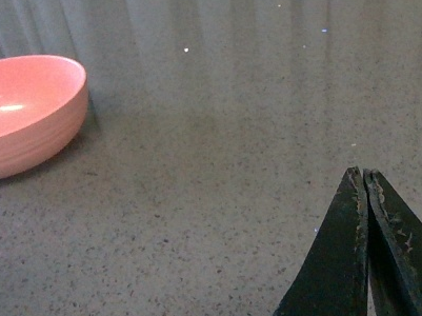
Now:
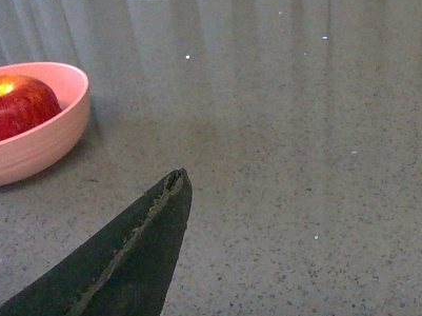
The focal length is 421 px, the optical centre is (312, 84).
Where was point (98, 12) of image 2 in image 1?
[96, 5]
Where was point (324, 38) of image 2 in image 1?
[323, 31]
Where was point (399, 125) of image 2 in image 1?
[399, 118]
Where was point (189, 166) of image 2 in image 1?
[188, 159]
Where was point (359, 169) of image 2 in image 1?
[359, 161]
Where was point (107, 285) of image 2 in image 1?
on the gripper
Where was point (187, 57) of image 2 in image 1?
[186, 50]
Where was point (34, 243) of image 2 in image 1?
[32, 236]
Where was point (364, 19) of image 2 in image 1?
[364, 12]
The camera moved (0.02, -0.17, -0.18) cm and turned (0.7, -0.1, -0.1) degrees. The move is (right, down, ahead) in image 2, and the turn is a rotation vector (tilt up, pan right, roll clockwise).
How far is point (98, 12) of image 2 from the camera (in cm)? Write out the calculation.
In image 1: (96, 5)
Lens distortion: small
Corrected for the turn = (96, 5) rotated by (-0.7, 0.1, 0.1) degrees = (98, 10)
Parallax in y = 10 - 12 = -2 px, too small to triangulate
Estimated depth: about 63.6 cm
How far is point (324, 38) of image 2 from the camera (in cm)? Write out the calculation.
In image 1: (323, 31)
Lens distortion: small
Corrected for the turn = (323, 31) rotated by (-0.7, 0.1, 0.1) degrees = (324, 36)
Parallax in y = 36 - 38 = -2 px, too small to triangulate
Estimated depth: about 54.9 cm
